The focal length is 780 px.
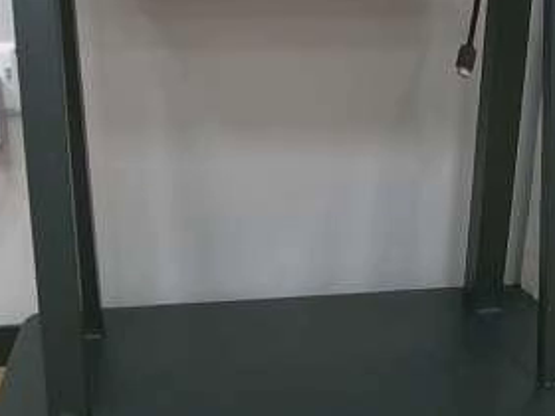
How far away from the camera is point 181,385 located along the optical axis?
0.847 metres

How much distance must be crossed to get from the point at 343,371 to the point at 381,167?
34.0 cm

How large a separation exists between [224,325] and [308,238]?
196mm

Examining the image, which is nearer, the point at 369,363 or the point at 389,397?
the point at 389,397

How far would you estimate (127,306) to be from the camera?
42.91 inches

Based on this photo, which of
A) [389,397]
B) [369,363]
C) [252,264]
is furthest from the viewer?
[252,264]

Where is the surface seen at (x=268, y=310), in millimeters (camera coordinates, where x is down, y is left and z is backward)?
(139, 13, -1044)

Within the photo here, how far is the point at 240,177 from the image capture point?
3.516 feet

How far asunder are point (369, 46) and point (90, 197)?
0.419 meters

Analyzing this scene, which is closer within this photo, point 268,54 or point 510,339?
point 510,339

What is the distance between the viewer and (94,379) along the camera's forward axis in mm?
857

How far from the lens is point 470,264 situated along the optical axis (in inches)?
40.61

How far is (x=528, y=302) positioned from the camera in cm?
105.6

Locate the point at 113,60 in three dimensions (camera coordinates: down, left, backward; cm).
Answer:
(-18.4, 20.7, -100.0)

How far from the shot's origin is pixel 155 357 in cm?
91.2

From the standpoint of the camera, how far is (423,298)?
3.542 feet

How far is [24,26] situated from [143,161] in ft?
1.120

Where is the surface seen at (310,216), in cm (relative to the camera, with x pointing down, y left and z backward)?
(1.5, -4.5, -110.6)

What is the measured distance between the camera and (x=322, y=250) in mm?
1123

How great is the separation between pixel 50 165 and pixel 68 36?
7.49 inches

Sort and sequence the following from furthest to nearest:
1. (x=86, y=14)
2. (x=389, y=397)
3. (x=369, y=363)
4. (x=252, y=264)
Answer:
(x=252, y=264) → (x=86, y=14) → (x=369, y=363) → (x=389, y=397)

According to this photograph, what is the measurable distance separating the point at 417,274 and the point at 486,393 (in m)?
0.351

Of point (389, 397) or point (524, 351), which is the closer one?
point (389, 397)
